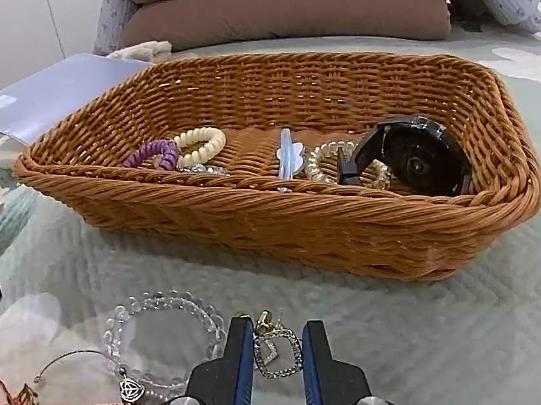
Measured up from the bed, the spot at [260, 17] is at 1.7 inches.
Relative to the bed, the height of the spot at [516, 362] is 0.0 inches.
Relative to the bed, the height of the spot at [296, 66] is 2.2 inches.
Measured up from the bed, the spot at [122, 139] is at 1.3 inches.
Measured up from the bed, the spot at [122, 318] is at 0.0 inches.
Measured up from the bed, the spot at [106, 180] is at 2.5 inches.
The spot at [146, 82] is 2.3 inches above the bed.
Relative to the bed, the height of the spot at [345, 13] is 1.6 inches.
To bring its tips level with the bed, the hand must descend 1.3 inches.
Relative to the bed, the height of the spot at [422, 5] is 2.1 inches.
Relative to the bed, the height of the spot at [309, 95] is 1.4 inches.
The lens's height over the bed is 5.6 inches.
